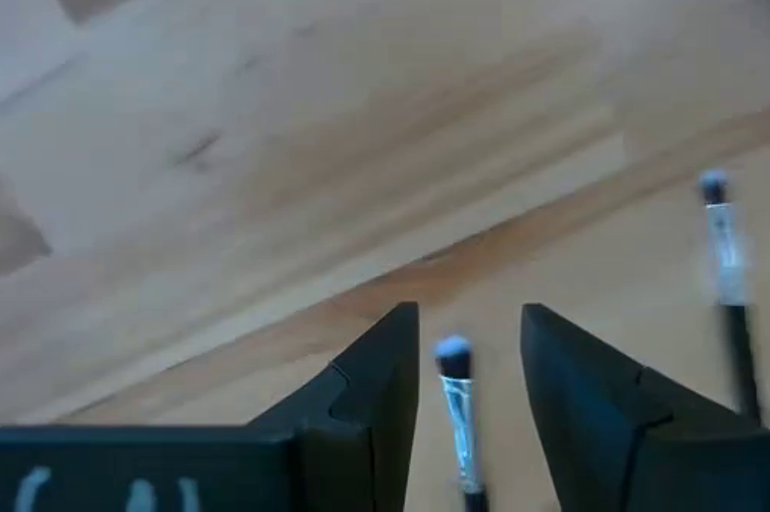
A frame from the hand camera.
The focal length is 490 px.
Input: How far must the end effector travel sideways and vertically to aim directly at the thin brush at (x=456, y=399)? Give it in inches. No need to be exact.
Output: 0 to the left, 2 down
Input: Would a 1 inch advance of the TCP along its approach vector fall short of the thin brush at (x=456, y=399)? True or false?
Output: true
